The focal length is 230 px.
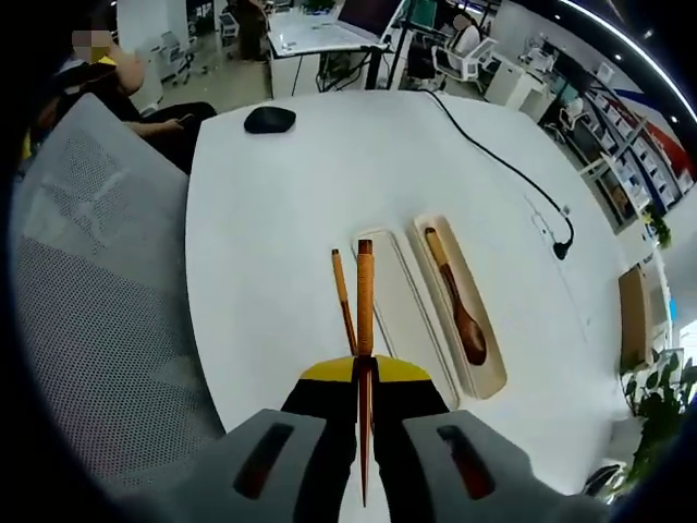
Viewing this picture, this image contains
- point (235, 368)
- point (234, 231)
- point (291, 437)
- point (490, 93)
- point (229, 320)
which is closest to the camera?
point (291, 437)

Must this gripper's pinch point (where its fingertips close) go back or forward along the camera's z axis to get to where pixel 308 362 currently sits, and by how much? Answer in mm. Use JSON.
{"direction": "forward", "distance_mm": 86}

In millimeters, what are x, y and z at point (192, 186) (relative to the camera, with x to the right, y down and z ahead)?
(-268, -109, 285)

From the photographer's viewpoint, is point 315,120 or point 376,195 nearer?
point 376,195

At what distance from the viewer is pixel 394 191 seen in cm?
32.6

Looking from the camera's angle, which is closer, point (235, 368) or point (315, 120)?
point (235, 368)

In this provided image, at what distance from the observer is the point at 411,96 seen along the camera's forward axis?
49.5cm

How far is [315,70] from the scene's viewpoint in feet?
4.827

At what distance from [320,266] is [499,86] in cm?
382.3

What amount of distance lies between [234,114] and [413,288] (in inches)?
19.30

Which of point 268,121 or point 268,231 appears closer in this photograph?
point 268,231

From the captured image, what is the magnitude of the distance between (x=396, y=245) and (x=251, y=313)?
19.0 centimetres

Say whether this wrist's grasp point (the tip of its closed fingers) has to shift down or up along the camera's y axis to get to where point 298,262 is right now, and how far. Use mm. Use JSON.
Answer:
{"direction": "up", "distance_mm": 47}

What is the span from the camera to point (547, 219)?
37.1 cm

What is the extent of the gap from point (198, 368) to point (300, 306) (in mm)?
156

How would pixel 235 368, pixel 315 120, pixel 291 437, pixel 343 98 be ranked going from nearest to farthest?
pixel 291 437, pixel 235 368, pixel 315 120, pixel 343 98

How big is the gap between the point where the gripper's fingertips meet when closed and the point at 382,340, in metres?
0.113

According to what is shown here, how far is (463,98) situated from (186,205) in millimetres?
804

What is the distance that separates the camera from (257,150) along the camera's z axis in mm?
330

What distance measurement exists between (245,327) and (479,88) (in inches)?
167.00

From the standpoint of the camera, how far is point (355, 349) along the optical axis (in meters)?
0.226

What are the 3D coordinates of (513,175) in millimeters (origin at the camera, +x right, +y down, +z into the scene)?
(344, -177, 410)

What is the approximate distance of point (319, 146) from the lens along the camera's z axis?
0.350 m

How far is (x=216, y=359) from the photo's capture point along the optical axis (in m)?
0.196

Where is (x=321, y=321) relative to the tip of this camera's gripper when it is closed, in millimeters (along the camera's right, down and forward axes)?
(-51, 15, 107)

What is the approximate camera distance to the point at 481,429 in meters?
0.044

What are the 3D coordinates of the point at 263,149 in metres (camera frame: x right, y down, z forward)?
(-0.162, -0.176, 0.333)
